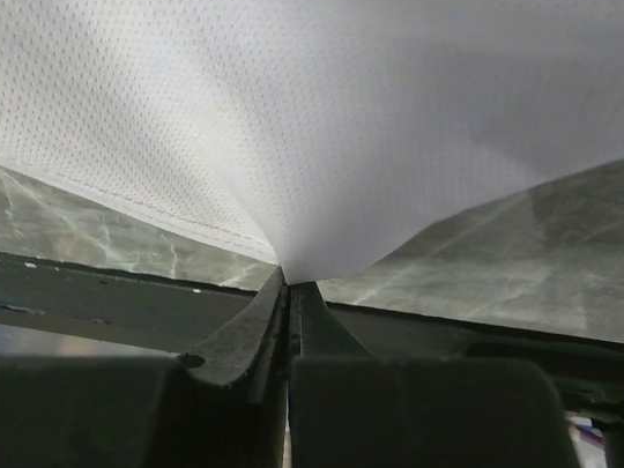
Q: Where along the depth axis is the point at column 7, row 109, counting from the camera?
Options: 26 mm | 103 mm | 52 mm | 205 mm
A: 103 mm
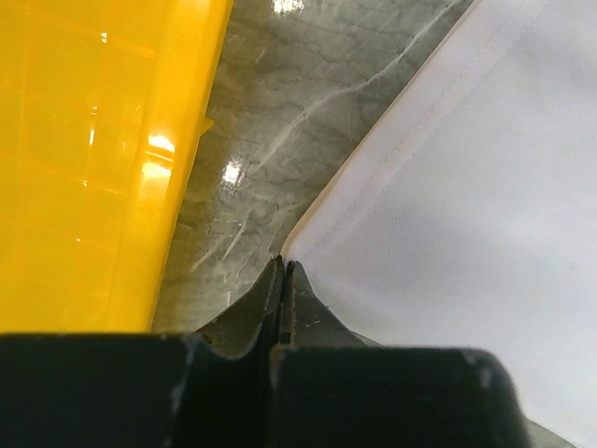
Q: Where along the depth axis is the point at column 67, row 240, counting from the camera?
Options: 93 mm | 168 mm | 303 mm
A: 168 mm
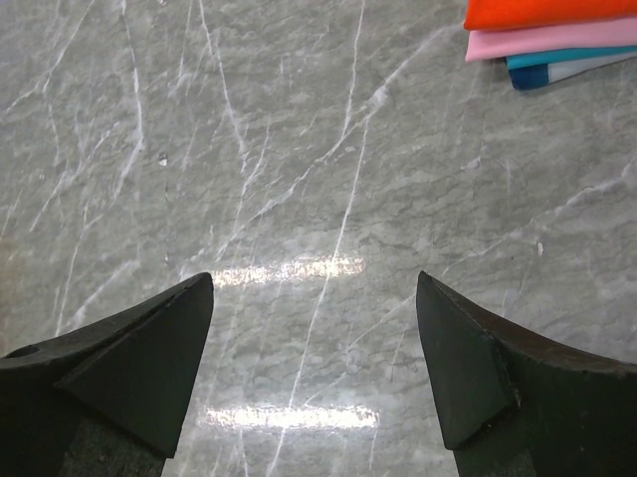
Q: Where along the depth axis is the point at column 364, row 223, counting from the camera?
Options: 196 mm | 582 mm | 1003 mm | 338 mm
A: 338 mm
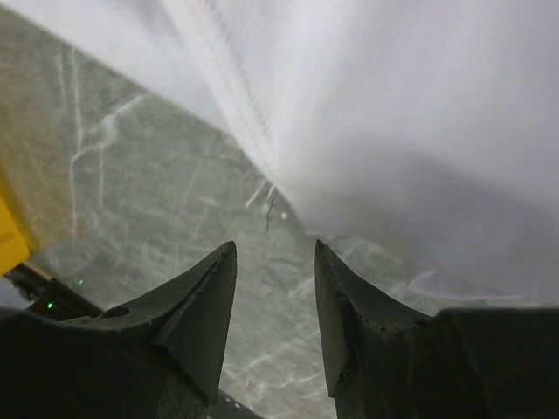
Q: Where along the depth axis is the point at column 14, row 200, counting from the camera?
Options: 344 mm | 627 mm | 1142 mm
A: 344 mm
